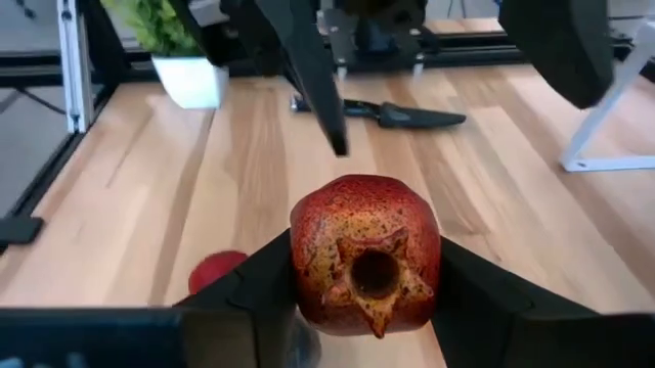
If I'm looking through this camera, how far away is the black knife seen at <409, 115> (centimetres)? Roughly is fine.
~37 centimetres
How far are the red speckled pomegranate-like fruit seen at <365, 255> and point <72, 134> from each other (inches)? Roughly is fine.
~17 inches
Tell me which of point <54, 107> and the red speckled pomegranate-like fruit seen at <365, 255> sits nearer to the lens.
the red speckled pomegranate-like fruit seen at <365, 255>
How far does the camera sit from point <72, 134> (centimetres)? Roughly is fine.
~38 centimetres
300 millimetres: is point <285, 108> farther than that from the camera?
yes
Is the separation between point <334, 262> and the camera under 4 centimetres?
no
